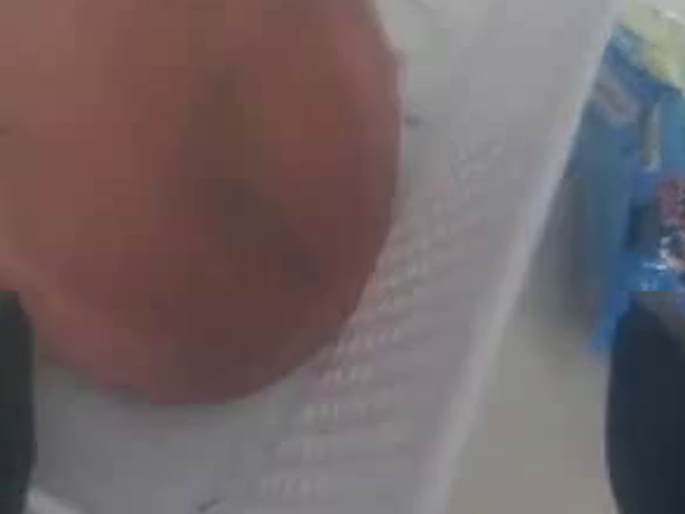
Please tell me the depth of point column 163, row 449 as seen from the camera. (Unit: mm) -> 309 millimeters
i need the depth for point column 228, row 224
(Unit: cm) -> 28.9 centimeters
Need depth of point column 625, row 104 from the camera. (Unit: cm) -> 34.8 centimeters
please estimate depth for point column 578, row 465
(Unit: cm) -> 35.5 centimeters
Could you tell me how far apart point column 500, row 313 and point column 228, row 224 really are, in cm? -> 7.8 centimeters
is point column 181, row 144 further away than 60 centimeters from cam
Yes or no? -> no
